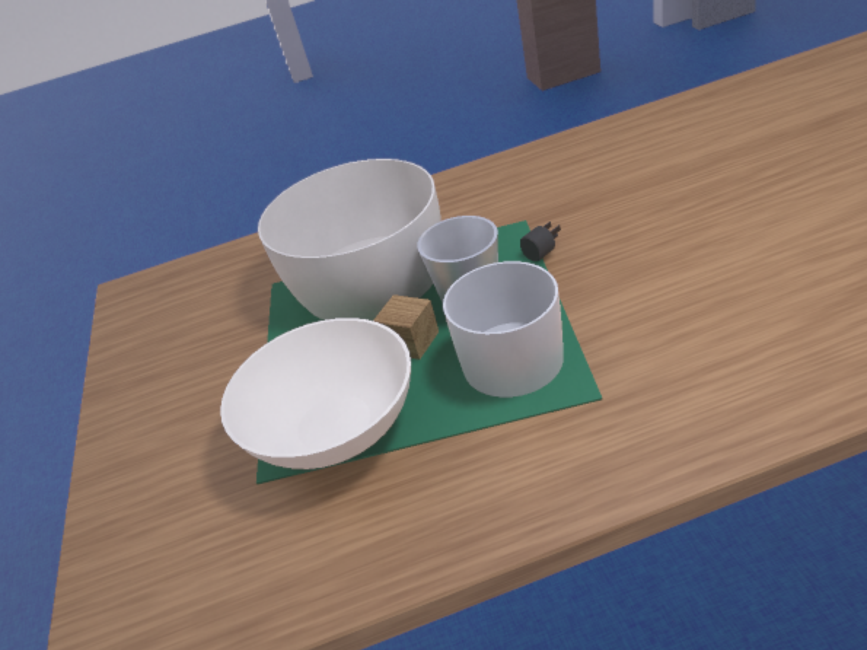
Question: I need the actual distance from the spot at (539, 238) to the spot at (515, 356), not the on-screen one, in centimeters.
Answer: 20

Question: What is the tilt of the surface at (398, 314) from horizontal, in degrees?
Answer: 0

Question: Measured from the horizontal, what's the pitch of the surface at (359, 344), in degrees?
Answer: 61

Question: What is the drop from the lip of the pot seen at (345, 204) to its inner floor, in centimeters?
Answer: 9

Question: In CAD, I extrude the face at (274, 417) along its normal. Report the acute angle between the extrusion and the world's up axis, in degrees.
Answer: 40

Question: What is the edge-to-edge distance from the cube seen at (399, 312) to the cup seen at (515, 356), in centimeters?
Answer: 4

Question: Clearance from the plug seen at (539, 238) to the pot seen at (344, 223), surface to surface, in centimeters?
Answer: 8

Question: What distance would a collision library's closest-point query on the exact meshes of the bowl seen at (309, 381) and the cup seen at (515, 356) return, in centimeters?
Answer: 4

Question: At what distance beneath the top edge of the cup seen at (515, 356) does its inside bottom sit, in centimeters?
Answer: 7

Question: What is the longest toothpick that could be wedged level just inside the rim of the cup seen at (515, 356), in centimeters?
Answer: 9

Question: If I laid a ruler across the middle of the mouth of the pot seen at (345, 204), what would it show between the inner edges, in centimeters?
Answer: 18

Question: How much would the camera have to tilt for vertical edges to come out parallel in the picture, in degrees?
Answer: 38

